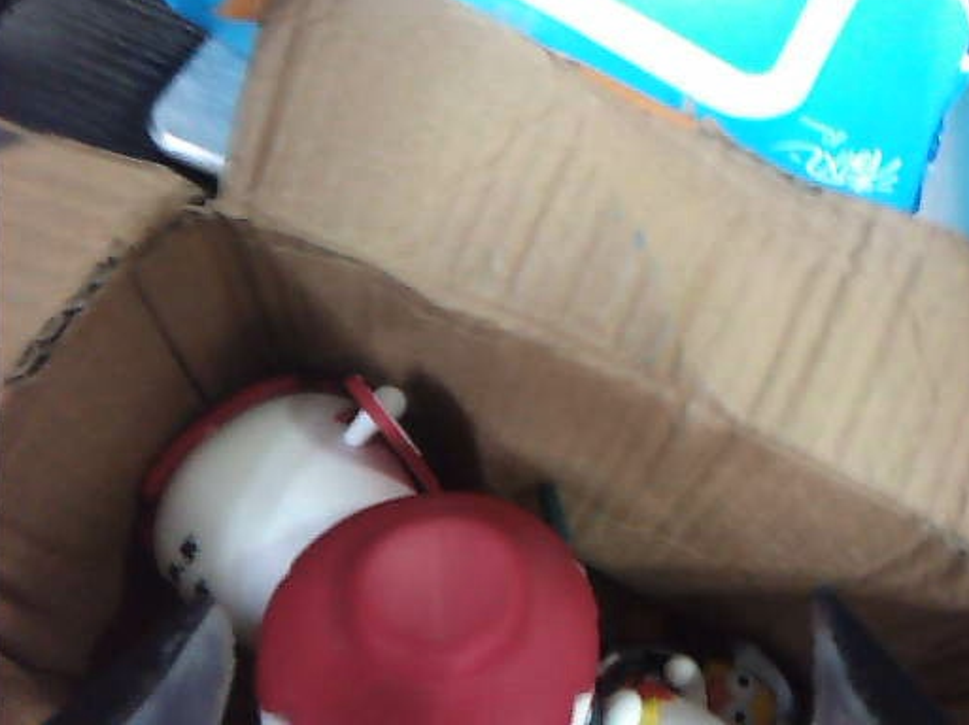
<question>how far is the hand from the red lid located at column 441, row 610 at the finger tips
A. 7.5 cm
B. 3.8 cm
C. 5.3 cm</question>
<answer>A</answer>
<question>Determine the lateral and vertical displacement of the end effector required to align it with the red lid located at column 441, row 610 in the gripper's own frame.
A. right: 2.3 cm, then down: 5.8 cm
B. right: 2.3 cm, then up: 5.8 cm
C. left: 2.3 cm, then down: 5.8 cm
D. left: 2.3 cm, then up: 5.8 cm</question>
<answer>C</answer>
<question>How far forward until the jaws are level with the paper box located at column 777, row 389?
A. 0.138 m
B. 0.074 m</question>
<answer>B</answer>
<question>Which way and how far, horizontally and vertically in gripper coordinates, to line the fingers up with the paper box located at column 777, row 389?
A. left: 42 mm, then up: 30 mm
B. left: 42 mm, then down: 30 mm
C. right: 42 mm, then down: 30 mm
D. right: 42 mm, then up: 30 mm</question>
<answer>C</answer>
